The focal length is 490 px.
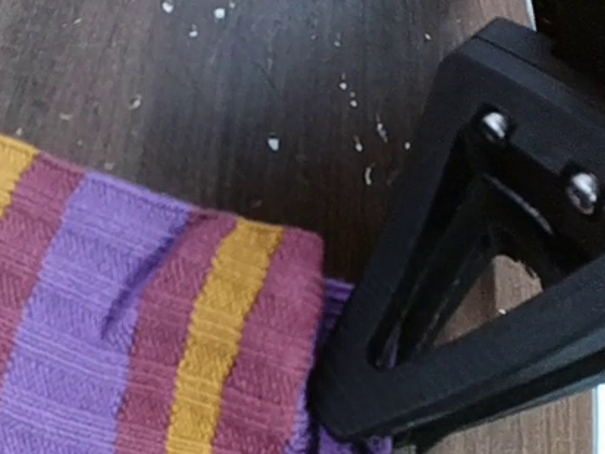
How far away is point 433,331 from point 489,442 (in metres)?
0.054

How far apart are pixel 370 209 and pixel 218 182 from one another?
45 millimetres

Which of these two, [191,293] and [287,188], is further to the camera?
[287,188]

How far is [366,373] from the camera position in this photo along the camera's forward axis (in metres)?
0.088

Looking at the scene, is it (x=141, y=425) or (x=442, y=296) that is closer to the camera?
(x=141, y=425)

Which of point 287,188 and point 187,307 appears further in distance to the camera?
point 287,188

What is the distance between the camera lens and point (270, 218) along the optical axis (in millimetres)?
115

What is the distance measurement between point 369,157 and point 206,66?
0.052 meters

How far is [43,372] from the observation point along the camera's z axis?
0.073 meters

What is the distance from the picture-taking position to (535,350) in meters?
0.070

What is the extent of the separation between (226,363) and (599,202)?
0.073 meters

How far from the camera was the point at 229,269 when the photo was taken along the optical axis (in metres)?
0.097

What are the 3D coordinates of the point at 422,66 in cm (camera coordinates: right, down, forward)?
(4.4, -5.9, 17.3)

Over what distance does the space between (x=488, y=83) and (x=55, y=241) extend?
0.279 ft

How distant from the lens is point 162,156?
0.341 ft

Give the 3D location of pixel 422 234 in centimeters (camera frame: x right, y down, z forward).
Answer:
(2.2, 0.1, 9.1)

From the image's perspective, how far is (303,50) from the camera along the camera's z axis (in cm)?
13.9

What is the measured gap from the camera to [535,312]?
0.071 meters

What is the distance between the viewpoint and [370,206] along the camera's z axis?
13.5 centimetres

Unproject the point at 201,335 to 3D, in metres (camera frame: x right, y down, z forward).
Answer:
(-0.019, 0.020, 0.090)

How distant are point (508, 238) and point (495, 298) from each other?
4.6cm
